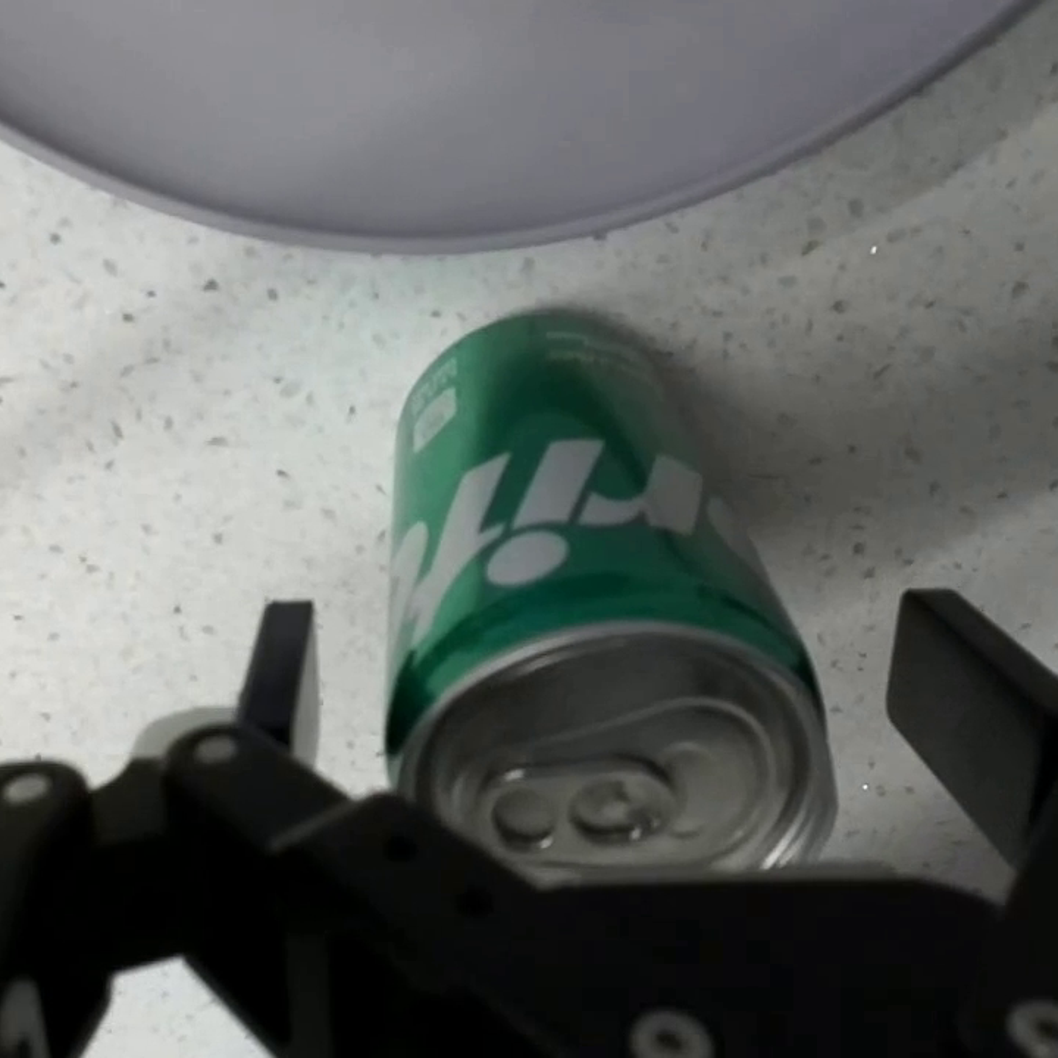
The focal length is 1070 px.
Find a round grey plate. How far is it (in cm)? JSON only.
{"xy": [331, 122], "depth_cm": 18.7}
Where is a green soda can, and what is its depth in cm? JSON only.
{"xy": [606, 714], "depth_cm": 13.4}
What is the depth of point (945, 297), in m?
0.21
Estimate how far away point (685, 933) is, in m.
0.09
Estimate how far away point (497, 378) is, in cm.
18.4
